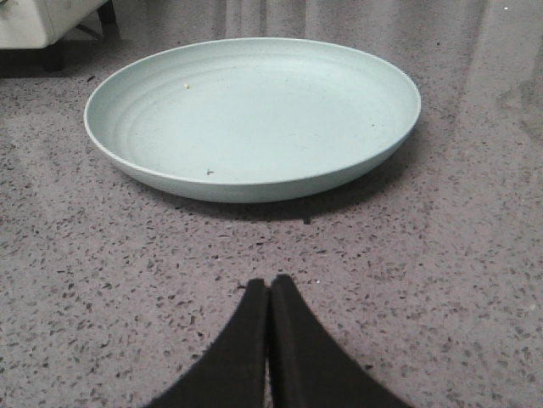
**Say which is more distant from the camera: the spot at (87, 300) or the spot at (187, 50).**
the spot at (187, 50)

**From the camera's point of view, is the spot at (259, 325) or the spot at (131, 247) farther away?**
the spot at (131, 247)

**Which one is closer to the lens, the spot at (209, 209) or the spot at (405, 366), in this image?**
the spot at (405, 366)

**The spot at (506, 364) — depth? Report lengths in centimetres. A rough figure will do.**
14 centimetres

**What's the distance between the spot at (506, 364) and the spot at (131, 247)? Report lengths in centimetres. A rough figure will do.**
16 centimetres

